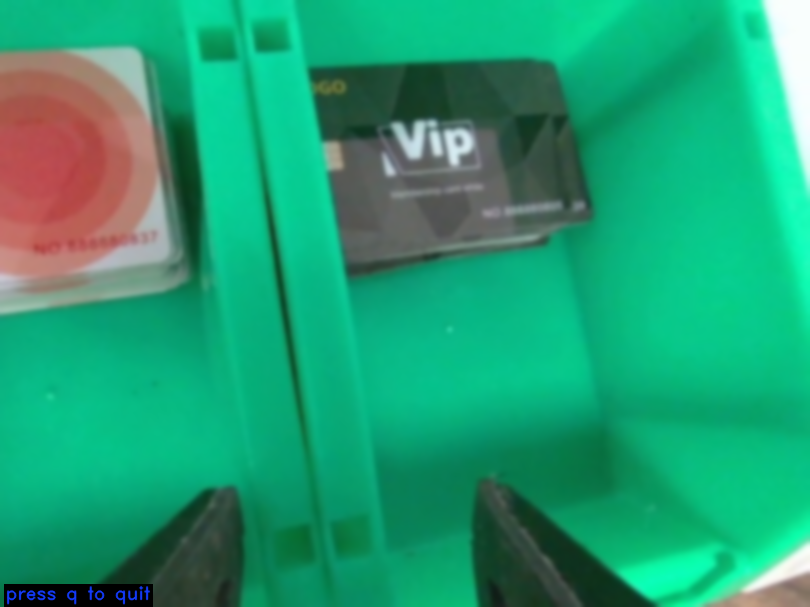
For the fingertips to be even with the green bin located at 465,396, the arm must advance 8.2 centimetres.
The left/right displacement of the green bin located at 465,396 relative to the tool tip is 3.5 centimetres to the right.
